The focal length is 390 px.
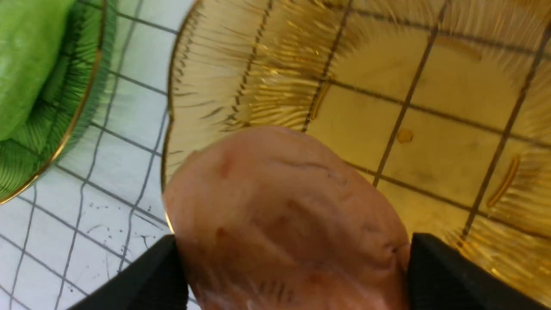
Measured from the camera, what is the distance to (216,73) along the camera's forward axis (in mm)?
226

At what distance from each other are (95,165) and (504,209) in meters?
0.257

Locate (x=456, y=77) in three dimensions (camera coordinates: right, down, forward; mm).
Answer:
(84, -41, 190)

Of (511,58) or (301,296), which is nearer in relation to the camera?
(301,296)

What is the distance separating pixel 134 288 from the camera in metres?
0.086

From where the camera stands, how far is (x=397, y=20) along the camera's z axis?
20.2cm

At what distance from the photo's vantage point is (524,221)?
0.178 m

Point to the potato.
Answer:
(284, 219)

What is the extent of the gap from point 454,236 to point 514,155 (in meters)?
0.047

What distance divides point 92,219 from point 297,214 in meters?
0.234

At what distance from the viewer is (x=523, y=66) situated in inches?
7.01

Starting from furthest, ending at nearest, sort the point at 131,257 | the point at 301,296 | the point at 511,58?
1. the point at 131,257
2. the point at 511,58
3. the point at 301,296

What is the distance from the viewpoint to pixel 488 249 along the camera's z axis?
0.184 metres

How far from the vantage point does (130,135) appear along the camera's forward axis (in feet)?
0.884

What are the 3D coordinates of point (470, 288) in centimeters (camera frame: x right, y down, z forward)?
(3.9, 2.7, 8.3)

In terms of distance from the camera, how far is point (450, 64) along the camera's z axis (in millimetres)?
191

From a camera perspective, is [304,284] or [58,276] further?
[58,276]

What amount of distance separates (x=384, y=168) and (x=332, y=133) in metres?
0.034
